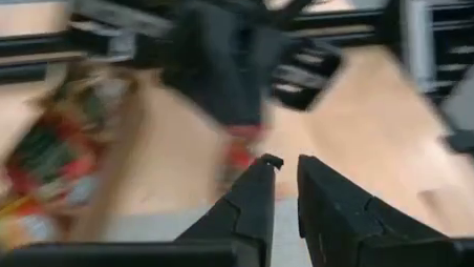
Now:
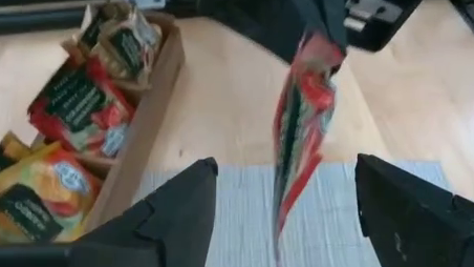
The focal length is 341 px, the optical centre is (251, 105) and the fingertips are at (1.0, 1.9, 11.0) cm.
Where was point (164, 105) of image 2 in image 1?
[127, 154]
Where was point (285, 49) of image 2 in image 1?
[224, 118]
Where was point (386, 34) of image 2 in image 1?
[312, 98]
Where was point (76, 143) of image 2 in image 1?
[44, 195]
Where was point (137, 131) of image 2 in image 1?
[102, 181]
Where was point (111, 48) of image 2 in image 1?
[79, 104]
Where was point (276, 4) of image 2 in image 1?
[218, 82]
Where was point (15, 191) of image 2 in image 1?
out of view
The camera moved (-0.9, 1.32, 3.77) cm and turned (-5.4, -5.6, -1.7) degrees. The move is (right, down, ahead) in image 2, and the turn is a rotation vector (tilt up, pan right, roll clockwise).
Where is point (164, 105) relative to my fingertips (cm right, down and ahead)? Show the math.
In image 1: (127, 154)
Lens distortion: small
Corrected for the turn = (127, 154) rotated by (5.4, 5.6, 1.7) degrees = (164, 117)
Shift in y = 117 - 105 = 12 px
Pixels from centre = 117 - 105 = 12 px
Depth = (focal length * move down - pixels from centre * move ahead) / shift = (341 * 1.32 - 12 * 3.77) / 12 = (450.12 - 45.24) / 12 = 404.88 / 12 = 33.7 cm
Right of the camera = (x - centre x) * depth / focal length = (164 - 251) * 33.7 / 341 = -8.6 cm
Down from the camera = (y - centre y) * depth / focal length = (105 - 105) * 33.7 / 341 = 0.0 cm
From the fingertips = (right, down, depth) - fingertips = (-8.6, 0.0, 33.7) - (1.0, 1.9, 11.0) = (-9.6, -1.9, 22.7) cm
If I closed now, would that point be between the fingertips? no
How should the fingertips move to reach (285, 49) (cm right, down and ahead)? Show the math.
In image 1: (224, 118)
Lens distortion: small
Corrected for the turn = (224, 118) rotated by (5.4, 5.6, 1.7) degrees = (258, 86)
Shift in y = 86 - 49 = 37 px
Pixels from centre = 86 - 105 = -19 px
Depth = (focal length * move down - pixels from centre * move ahead) / shift = (341 * 1.32 - (-19) * 3.77) / 37 = (450.12 - (-71.63)) / 37 = 521.75 / 37 = 14.1 cm
Right of the camera = (x - centre x) * depth / focal length = (285 - 251) * 14.1 / 341 = 1.4 cm
Down from the camera = (y - centre y) * depth / focal length = (49 - 105) * 14.1 / 341 = -2.3 cm
From the fingertips = (right, down, depth) - fingertips = (1.4, -2.3, 14.1) - (1.0, 1.9, 11.0) = (0.4, -4.2, 3.1) cm
If I closed now, would that point be between the fingertips? no
